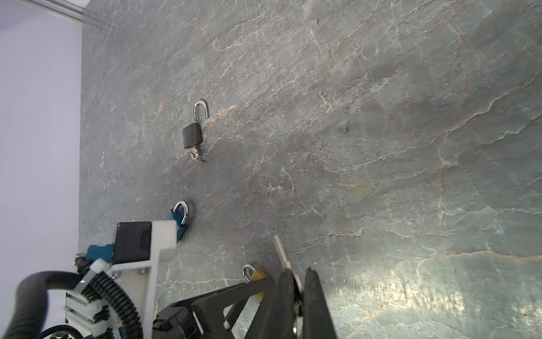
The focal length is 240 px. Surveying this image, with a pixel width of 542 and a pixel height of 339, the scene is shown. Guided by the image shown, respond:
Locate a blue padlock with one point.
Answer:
[180,217]

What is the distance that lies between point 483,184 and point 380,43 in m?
0.13

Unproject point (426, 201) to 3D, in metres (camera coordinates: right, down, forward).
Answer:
(0.124, 0.023, 0.182)

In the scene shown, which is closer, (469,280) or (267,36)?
(469,280)

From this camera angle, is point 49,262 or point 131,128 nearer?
point 131,128

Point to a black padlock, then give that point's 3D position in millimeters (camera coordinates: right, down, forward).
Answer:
(192, 134), at (-111, -50, 362)

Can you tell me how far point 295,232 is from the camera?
10.32 inches

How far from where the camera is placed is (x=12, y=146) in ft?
2.12

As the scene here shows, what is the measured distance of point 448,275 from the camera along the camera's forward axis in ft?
0.57

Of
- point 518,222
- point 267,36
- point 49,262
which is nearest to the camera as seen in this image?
point 518,222

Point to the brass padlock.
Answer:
(256, 272)

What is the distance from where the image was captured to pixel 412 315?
0.19 m

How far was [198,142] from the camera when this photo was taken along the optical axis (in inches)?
14.19

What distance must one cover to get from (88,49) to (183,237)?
61.0 centimetres

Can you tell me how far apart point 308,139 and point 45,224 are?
0.74m

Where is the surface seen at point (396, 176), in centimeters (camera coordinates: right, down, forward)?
(10.8, 0.5, 19.6)

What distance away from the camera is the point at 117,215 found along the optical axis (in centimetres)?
54.6

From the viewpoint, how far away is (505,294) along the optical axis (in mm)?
154

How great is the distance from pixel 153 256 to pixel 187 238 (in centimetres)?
17.6

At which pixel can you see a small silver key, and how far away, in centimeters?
[281,251], 26.6 centimeters

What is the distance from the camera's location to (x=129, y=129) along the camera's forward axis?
517 millimetres
